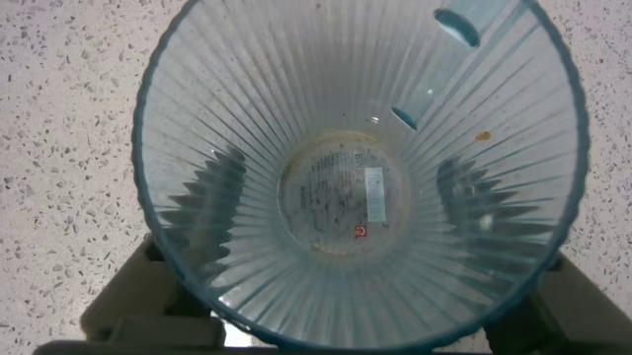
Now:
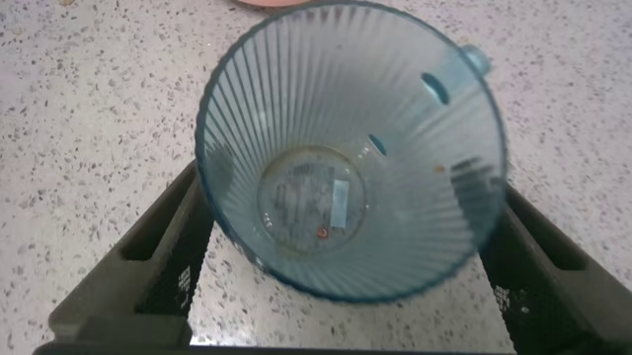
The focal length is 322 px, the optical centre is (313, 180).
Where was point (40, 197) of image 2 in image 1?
[7, 186]
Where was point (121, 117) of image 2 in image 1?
[98, 95]
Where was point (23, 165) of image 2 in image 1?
out of view
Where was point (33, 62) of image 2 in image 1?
out of view
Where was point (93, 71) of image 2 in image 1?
[63, 41]
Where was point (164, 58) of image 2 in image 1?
[145, 27]
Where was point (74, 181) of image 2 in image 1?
[45, 168]
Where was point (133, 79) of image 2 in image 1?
[110, 50]
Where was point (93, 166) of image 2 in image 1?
[66, 150]
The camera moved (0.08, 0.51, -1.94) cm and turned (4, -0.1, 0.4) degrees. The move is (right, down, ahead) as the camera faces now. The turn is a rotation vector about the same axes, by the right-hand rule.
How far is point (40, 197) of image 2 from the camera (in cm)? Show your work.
Match in image 1: (7, 186)
Lens distortion: small
With the camera's turn undone = (7, 186) rotated by (-4, 0.1, -0.4) degrees = (7, 211)
Shift in x = 7 − 40 = -33 px
Pixels from centre = 7 − 313 = -306 px
Depth = (focal length × move right − pixels from centre × move ahead) / shift = (322 × 0.08 − (-306) × (-1.94)) / (-33) = (25.76 − 593.64) / (-33) = -567.88 / (-33) = 17.2 cm
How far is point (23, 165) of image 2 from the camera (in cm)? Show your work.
Match in image 1: out of view, so can't triangulate
Depth ≈ 17.3 cm
